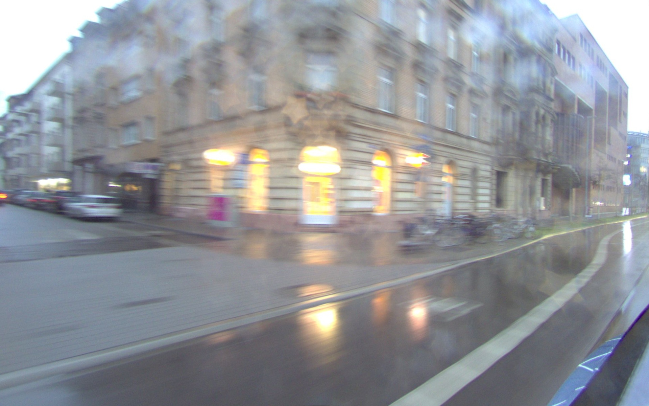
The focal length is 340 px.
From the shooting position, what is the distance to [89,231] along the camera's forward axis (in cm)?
1370

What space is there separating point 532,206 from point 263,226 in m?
22.4

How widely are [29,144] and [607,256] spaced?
2280 inches

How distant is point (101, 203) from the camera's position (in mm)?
18741

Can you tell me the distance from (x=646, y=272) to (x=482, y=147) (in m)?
15.3

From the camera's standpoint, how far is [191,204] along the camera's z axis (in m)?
19.3

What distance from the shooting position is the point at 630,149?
5761 cm

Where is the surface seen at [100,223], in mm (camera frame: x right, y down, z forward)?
(-11282, 1208, 17228)

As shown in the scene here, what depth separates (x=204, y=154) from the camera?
18.4m

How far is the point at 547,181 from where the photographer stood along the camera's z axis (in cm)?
3046

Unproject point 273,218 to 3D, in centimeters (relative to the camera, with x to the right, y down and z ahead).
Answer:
(-201, 82, 1453)

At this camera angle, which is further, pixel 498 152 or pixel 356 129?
pixel 498 152

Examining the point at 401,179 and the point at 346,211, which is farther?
the point at 401,179

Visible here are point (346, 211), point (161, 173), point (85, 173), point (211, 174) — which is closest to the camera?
point (346, 211)

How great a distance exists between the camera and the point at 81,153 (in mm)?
32524

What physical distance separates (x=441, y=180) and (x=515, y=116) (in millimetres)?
11602

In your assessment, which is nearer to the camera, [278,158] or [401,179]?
[278,158]

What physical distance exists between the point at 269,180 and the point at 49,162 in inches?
1357

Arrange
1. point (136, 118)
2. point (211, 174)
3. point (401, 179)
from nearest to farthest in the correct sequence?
1. point (401, 179)
2. point (211, 174)
3. point (136, 118)

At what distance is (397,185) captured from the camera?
16103mm

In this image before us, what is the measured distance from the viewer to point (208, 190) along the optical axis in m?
18.3

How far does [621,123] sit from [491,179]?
47.8 metres

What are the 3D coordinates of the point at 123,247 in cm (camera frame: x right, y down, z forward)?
(-597, 142, 1017)
